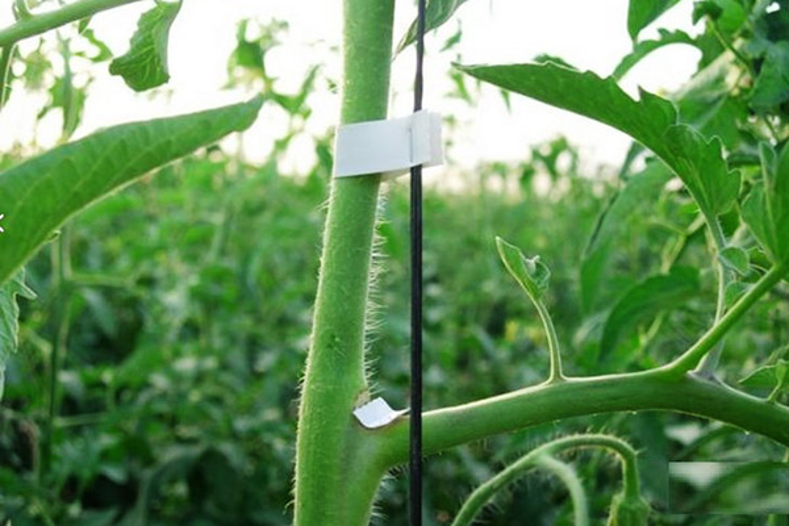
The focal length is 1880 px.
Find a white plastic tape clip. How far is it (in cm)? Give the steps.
Location: (388, 145)
Endpoints: (335, 155), (439, 136)
Size in the image = √((439 − 335)² + (155 − 136)²) = 106 px
Physical size ≈ 2.5 cm
Depth = focal length × physical size / size in the image = 1880 × 2.5 / 106 = 44.3 cm
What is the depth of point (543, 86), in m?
0.410
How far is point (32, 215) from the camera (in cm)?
37.2
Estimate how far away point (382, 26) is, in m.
0.437
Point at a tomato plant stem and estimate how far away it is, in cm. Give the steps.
Location: (726, 322)
Endpoints: (672, 374), (788, 262)
Size in the image = √((788 − 672)² + (374 − 262)²) = 161 px
Physical size ≈ 3.5 cm
Depth = focal length × physical size / size in the image = 1880 × 3.5 / 161 = 40.9 cm
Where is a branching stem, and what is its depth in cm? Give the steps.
Location: (721, 300)
Endpoints: (712, 376), (719, 222)
Size in the image = √((719 − 712)² + (376 − 222)²) = 154 px
Physical size ≈ 3.5 cm
Depth = focal length × physical size / size in the image = 1880 × 3.5 / 154 = 42.7 cm
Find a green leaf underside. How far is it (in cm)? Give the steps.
Location: (629, 121)
Endpoints: (458, 66), (739, 184)
Size in the image = √((739 − 458)² + (184 − 66)²) = 305 px
Physical size ≈ 6.7 cm
Depth = focal length × physical size / size in the image = 1880 × 6.7 / 305 = 41.3 cm
